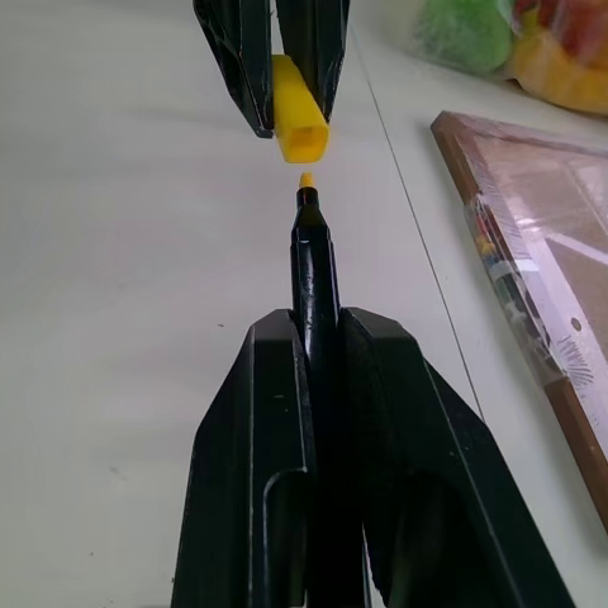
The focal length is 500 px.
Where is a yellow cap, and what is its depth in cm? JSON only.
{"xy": [303, 129], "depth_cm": 11.3}
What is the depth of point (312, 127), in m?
0.112
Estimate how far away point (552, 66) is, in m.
0.438
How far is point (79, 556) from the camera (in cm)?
17.4
